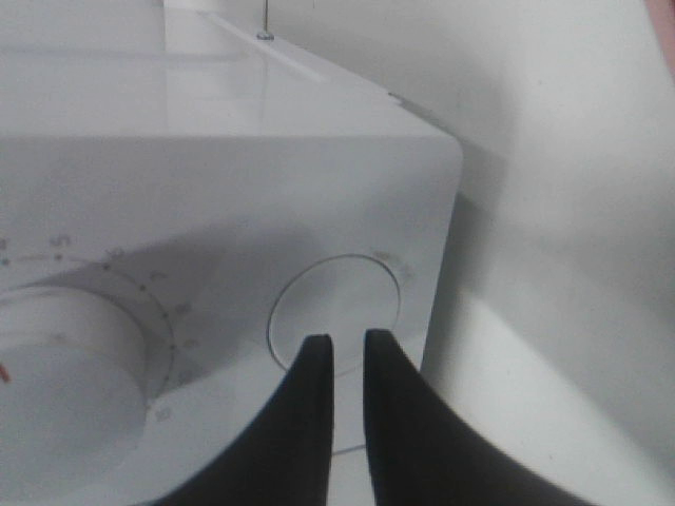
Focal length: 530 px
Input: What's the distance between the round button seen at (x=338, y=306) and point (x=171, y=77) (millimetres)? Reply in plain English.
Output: 78 mm or so.
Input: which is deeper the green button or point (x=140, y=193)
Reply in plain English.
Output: I can't tell, because I don't see any green button.
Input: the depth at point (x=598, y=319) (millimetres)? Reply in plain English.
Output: Roughly 114 mm.
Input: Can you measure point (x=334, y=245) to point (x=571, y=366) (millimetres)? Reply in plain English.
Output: ~61 mm
